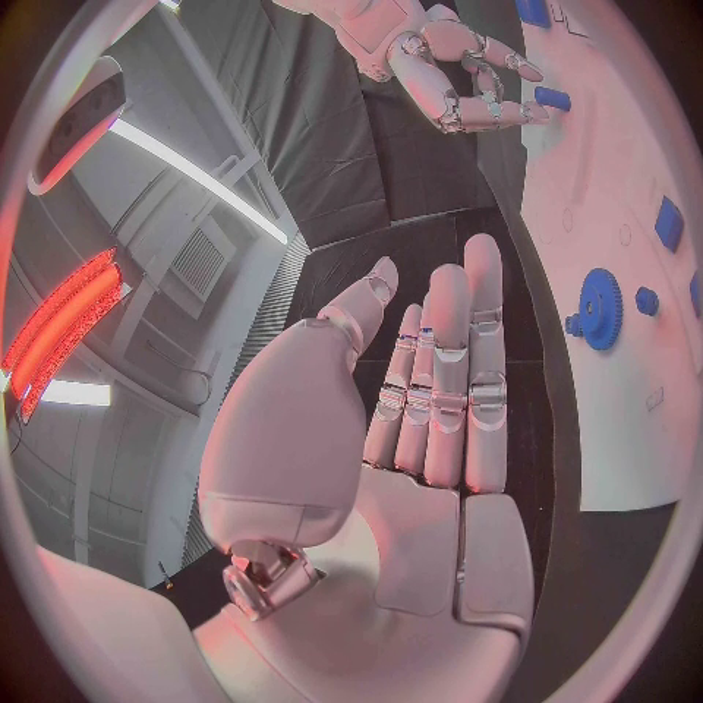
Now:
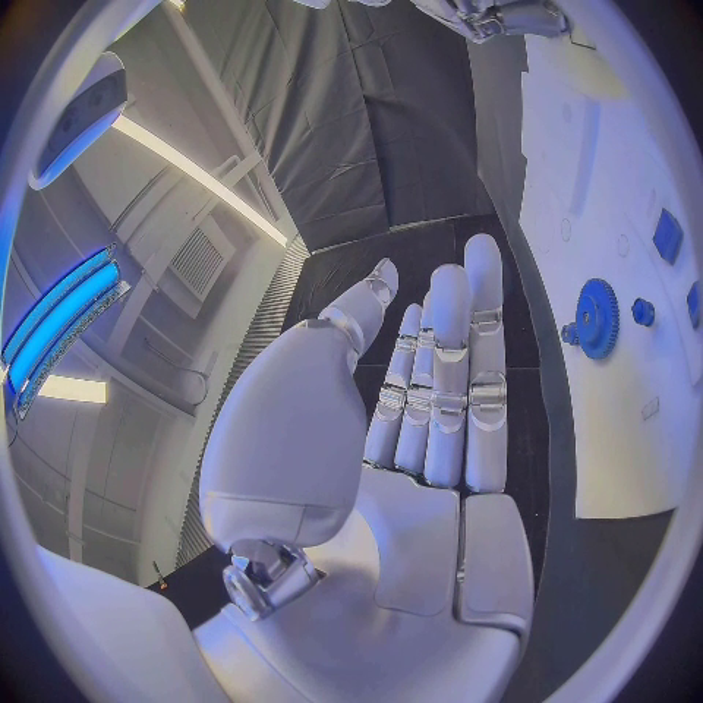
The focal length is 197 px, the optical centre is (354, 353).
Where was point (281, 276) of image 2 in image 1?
[282, 274]
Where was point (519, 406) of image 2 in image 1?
[522, 400]
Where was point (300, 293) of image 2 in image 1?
[302, 291]
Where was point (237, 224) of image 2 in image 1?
[238, 224]
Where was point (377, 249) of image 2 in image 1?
[377, 245]
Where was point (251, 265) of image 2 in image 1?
[252, 264]
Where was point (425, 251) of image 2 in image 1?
[426, 245]
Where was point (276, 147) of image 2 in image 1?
[274, 145]
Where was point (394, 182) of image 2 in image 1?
[394, 177]
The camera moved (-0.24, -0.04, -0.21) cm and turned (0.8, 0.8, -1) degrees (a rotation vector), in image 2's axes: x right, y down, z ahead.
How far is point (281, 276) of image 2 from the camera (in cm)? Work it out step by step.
Match in image 1: (282, 274)
Lens distortion: too large to triangulate
Estimated depth ~ 143.7 cm
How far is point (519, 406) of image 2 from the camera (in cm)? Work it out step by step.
Match in image 1: (522, 400)
Lens distortion: too large to triangulate
Estimated depth ~ 54.8 cm
